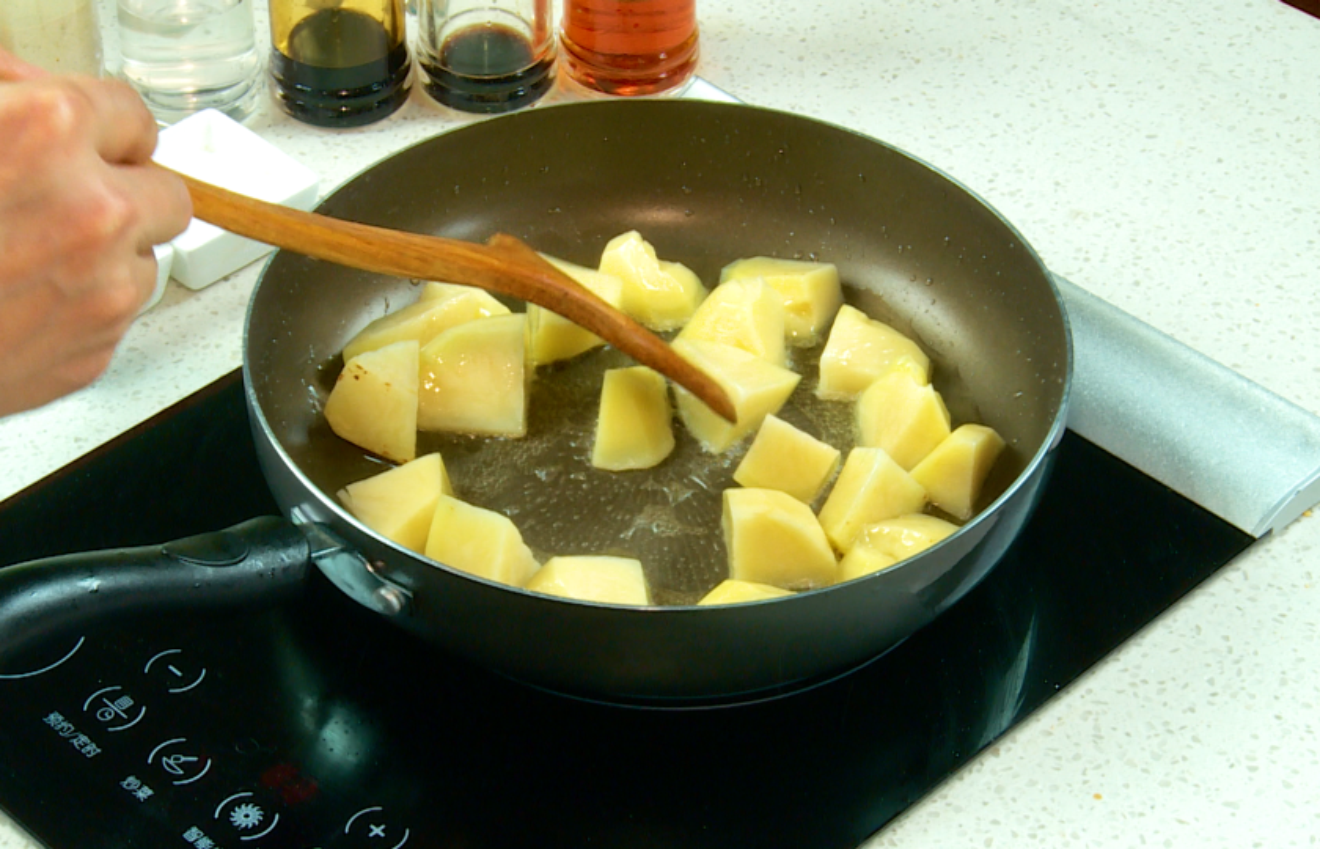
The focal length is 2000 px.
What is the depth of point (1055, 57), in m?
0.89
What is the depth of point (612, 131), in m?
0.78
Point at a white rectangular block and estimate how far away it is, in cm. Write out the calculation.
Pixel: (234, 173)
Edge pixels: (214, 282), (238, 123)
Apparent size = √((238 − 214)² + (282 − 123)²) = 161 px
Physical size ≈ 6.1 cm
Depth = focal length × physical size ÷ apparent size = 2000 × 6.1 ÷ 161 = 75.8 cm
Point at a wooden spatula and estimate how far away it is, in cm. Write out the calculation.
Pixel: (453, 264)
Edge pixels: (179, 175), (731, 401)
Apparent size = √((731 − 179)² + (401 − 175)²) = 596 px
Physical size ≈ 19.4 cm
Depth = focal length × physical size ÷ apparent size = 2000 × 19.4 ÷ 596 = 65.1 cm
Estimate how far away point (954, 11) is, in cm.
91.8
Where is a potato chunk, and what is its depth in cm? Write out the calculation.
Pixel: (426, 318)
Edge pixels: (344, 346), (489, 296)
Apparent size = √((489 − 344)² + (346 − 296)²) = 153 px
Physical size ≈ 5.6 cm
Depth = focal length × physical size ÷ apparent size = 2000 × 5.6 ÷ 153 = 73.2 cm
